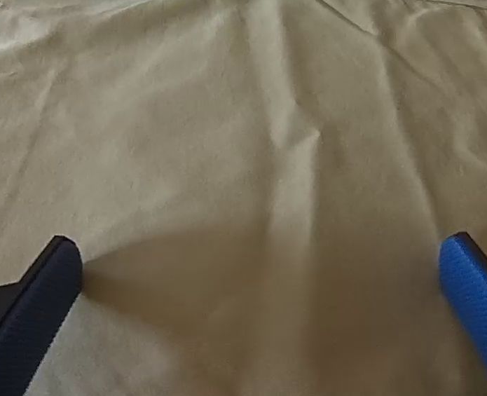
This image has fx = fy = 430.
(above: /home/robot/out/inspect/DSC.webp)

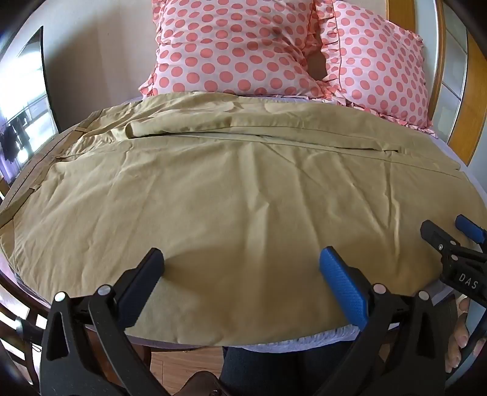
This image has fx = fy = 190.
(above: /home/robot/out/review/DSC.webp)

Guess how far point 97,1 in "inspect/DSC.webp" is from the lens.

19.1 centimeters.

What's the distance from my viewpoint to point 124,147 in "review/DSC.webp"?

20.3 centimeters.

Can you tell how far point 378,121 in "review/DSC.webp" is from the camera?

26.5 centimeters.

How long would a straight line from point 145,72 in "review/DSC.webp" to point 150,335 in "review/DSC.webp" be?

68.4 centimeters.

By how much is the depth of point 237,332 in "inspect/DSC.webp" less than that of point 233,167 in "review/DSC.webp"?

7.1 centimeters.

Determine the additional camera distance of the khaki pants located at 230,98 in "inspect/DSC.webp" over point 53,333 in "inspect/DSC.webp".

5.9 centimeters.

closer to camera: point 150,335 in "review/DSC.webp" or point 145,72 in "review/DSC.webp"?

Point 150,335 in "review/DSC.webp".

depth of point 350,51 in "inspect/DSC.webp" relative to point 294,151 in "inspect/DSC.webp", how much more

2.7 centimeters.

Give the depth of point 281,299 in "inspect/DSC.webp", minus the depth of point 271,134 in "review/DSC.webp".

-10.0 centimeters.

